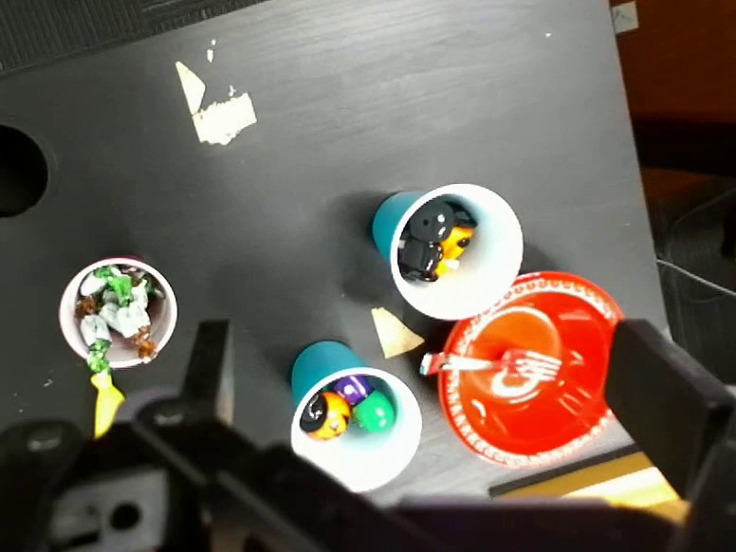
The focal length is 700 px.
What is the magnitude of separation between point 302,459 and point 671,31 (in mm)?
1591

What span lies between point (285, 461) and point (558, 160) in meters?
0.590

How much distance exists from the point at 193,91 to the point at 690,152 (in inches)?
33.51

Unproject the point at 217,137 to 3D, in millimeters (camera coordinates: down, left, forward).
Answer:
(-113, 122, 554)

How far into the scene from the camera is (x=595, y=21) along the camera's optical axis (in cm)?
62.1

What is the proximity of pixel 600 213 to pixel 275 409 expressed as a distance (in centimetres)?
34.6

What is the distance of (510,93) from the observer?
616 mm

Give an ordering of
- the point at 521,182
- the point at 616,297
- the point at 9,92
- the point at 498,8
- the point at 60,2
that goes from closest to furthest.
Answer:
the point at 9,92 < the point at 498,8 < the point at 521,182 < the point at 616,297 < the point at 60,2

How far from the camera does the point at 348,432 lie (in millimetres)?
571

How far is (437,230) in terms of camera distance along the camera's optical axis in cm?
54.1

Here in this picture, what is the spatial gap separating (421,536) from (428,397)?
593 mm

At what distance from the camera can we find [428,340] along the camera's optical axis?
648 millimetres

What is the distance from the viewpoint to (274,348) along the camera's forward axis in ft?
1.991

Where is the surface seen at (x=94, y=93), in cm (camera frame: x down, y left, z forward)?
(-14.2, 21.2, 51.8)

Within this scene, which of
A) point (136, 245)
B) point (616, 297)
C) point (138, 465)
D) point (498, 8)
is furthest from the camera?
point (616, 297)

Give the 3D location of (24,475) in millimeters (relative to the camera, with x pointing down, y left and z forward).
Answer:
(28, 49, 94)

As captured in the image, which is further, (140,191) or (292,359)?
(292,359)

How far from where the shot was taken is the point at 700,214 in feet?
5.197

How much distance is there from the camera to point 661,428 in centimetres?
14.5

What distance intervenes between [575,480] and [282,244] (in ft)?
1.256

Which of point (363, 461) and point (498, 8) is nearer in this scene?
point (363, 461)

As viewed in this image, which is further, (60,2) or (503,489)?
(60,2)

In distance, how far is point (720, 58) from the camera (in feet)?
4.964
